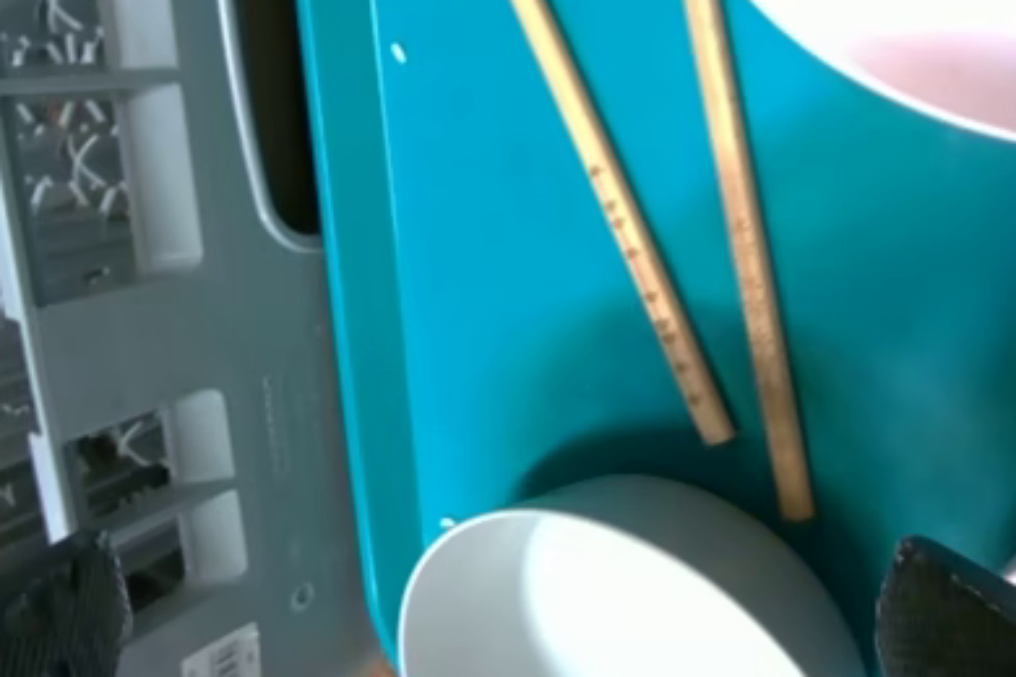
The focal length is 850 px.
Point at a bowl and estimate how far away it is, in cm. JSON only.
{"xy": [618, 615], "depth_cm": 23.9}
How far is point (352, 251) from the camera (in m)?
0.256
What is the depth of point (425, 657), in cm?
22.8
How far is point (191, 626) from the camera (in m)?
0.239
